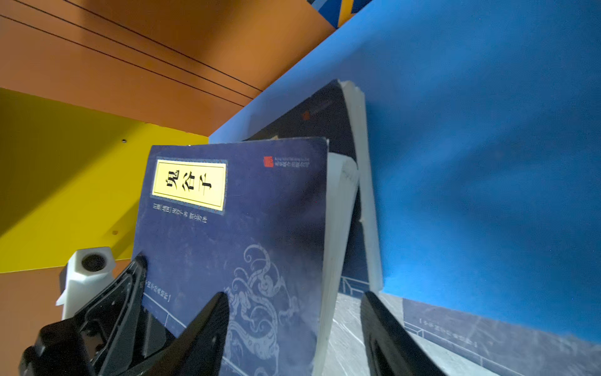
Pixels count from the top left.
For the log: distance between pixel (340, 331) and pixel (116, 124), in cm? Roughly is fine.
About 45 centimeters.
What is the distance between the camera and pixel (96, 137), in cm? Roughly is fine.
About 30 centimeters.
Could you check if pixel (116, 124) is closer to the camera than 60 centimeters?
Yes.
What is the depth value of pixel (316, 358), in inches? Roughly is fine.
About 4 inches.
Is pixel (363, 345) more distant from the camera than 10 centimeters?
Yes.
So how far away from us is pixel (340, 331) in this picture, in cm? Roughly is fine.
About 32 centimeters.
